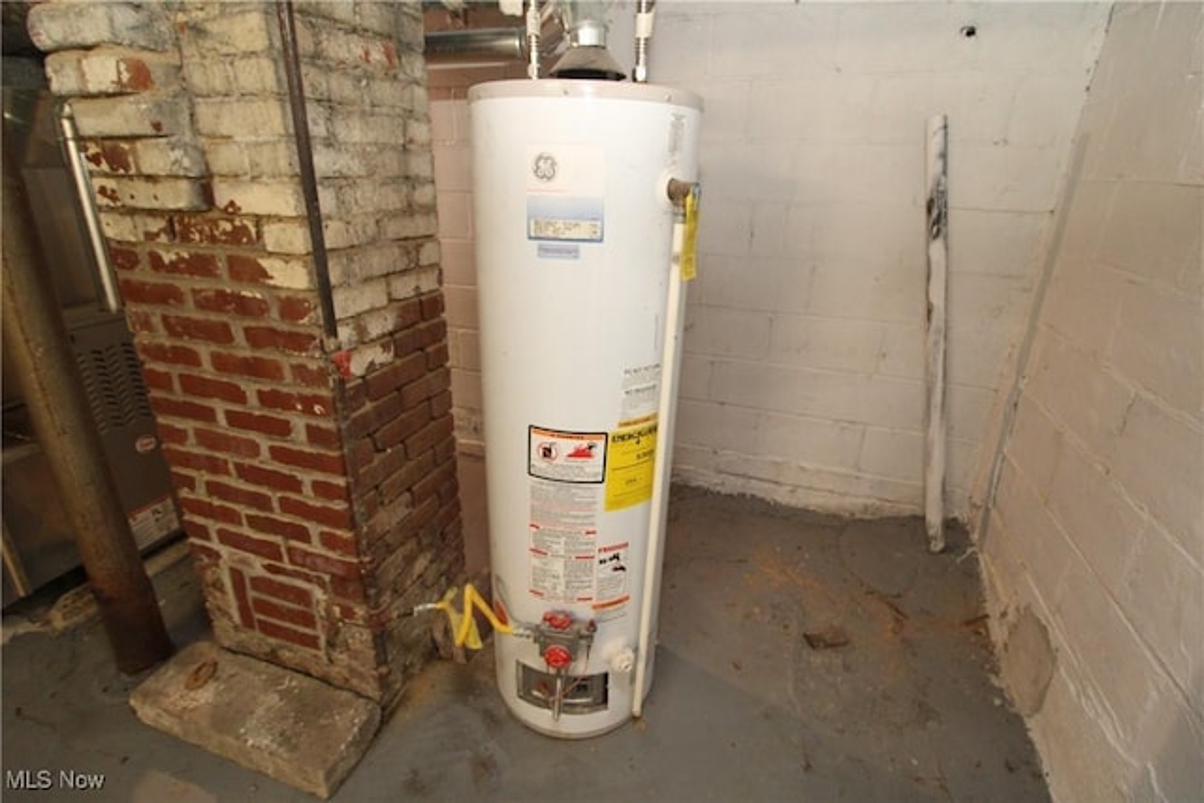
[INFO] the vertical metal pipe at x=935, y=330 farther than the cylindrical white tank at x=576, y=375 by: 0.87 m
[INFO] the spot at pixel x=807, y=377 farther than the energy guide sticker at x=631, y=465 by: 1.04 m
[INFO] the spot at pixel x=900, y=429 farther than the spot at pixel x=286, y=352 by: 1.03 m
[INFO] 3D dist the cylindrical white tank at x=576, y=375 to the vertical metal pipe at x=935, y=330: 1.45 m
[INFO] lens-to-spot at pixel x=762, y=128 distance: 2.36 m
